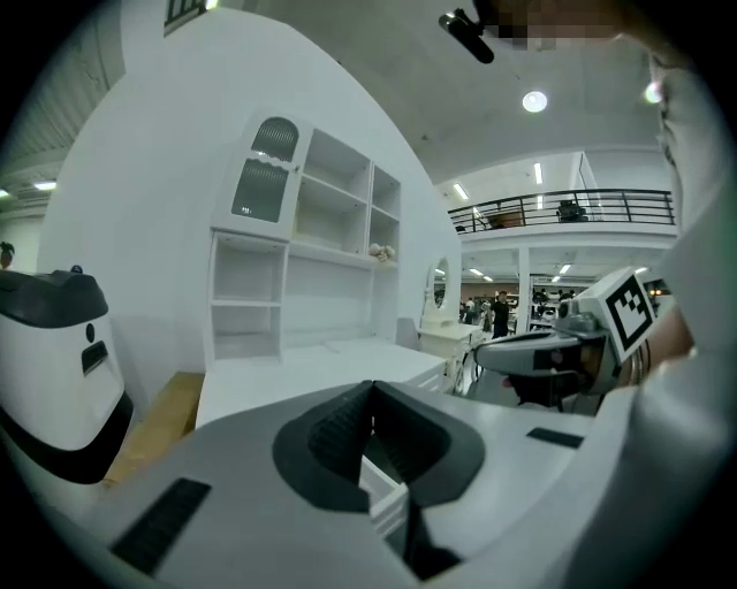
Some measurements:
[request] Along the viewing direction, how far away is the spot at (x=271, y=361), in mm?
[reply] about 641 mm
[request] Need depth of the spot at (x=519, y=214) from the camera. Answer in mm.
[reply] about 2985 mm
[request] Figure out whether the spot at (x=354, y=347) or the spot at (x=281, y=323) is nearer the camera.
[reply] the spot at (x=281, y=323)
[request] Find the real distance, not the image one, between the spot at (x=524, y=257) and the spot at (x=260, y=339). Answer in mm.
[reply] about 4349 mm
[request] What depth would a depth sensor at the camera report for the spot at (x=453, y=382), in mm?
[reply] about 1291 mm
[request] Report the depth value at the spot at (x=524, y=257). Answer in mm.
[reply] about 2817 mm
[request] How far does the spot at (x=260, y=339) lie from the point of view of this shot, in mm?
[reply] about 769 mm
